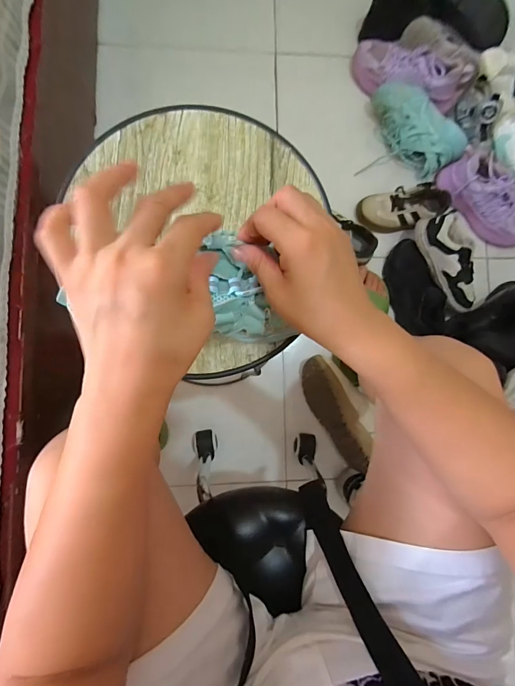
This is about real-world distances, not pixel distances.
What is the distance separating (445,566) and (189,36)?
1.085 meters

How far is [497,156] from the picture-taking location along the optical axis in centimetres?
80.8

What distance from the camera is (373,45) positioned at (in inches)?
30.59

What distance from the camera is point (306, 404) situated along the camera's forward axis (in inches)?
30.34

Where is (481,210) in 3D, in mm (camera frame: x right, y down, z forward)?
(515, -305, 794)

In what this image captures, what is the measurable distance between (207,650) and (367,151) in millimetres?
945

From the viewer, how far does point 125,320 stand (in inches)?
7.69

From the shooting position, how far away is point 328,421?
75.4 cm

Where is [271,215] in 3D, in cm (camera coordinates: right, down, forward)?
(1.0, -9.3, 25.1)

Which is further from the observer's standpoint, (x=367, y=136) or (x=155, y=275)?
(x=367, y=136)

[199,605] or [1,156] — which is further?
[1,156]

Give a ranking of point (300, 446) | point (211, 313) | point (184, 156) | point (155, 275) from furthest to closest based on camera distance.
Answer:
point (300, 446), point (184, 156), point (211, 313), point (155, 275)

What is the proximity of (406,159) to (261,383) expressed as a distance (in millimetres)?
616

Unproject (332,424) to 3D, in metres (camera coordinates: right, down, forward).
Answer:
(0.163, 0.176, 0.751)

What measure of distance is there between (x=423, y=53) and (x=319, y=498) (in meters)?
0.921

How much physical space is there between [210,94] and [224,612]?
972 millimetres

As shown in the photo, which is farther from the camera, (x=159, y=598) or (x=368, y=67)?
(x=368, y=67)

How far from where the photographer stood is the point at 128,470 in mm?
216

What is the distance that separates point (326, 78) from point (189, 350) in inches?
36.62

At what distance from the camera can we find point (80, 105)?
2.288 ft

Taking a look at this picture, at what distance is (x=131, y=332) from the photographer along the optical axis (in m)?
0.196

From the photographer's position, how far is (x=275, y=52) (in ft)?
2.743

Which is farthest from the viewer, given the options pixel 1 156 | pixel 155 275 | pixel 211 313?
pixel 1 156
